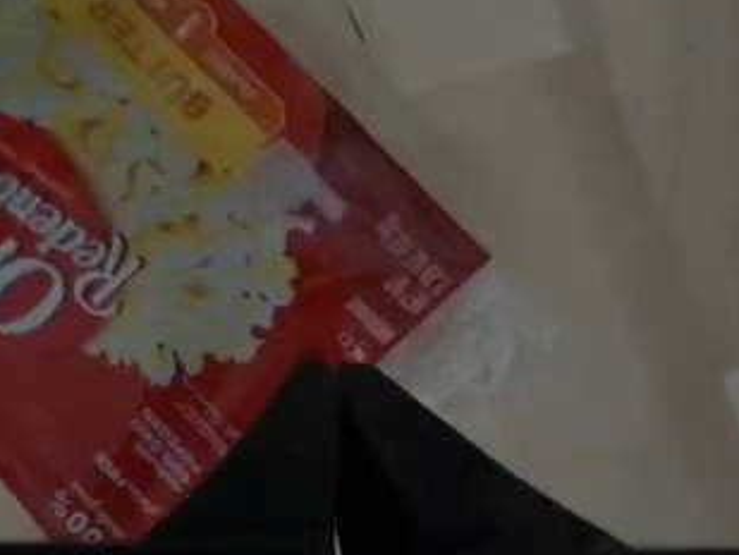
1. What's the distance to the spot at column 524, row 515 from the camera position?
Measured from the camera, the spot at column 524, row 515 is 6.6 centimetres away.
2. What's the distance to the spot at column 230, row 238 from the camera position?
Measured from the camera, the spot at column 230, row 238 is 16.1 centimetres away.
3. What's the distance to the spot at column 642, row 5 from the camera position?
Measured from the camera, the spot at column 642, row 5 is 18.7 centimetres away.
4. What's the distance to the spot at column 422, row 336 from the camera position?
Measured from the camera, the spot at column 422, row 336 is 17.0 centimetres away.
